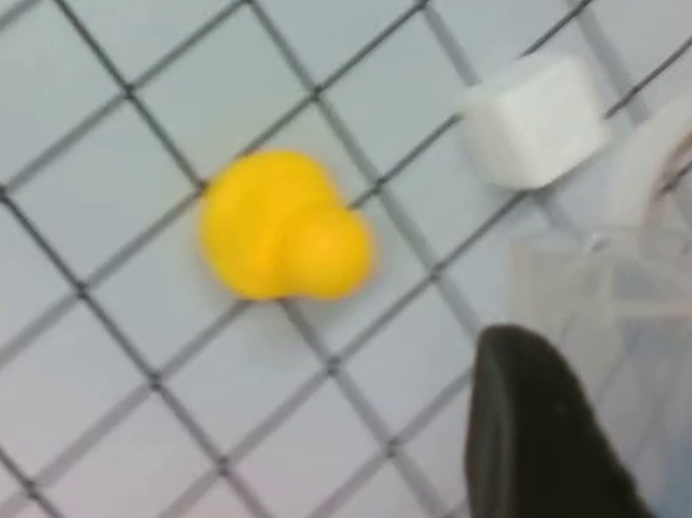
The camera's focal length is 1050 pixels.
Q: If the photo were rotated 180 degrees, which side of the white cube at <534, 122> would the yellow duck be on, left or right?
(A) right
(B) left
A: A
Q: From the camera's view, which side of the yellow duck should you push, right or left, to slide it toward the white cube at <534, 122>?
(A) left
(B) right
A: A
